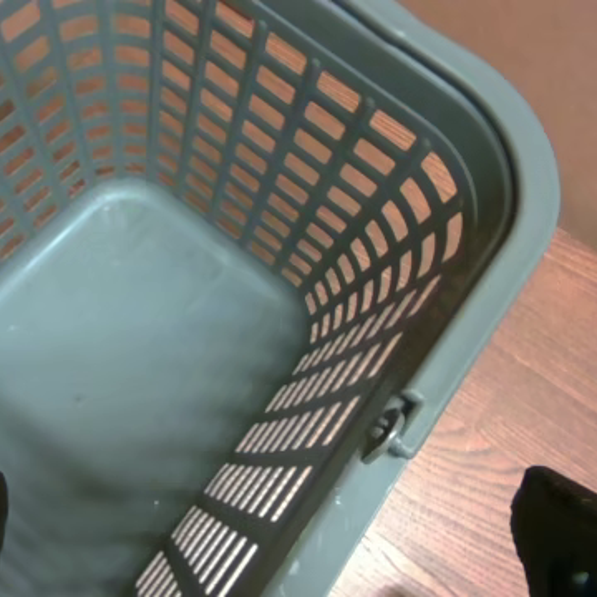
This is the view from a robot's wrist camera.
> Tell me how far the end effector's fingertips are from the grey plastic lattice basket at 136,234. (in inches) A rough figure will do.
About 15 in.
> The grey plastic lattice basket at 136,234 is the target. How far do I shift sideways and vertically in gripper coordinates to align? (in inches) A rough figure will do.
4 in left, then 3 in down.
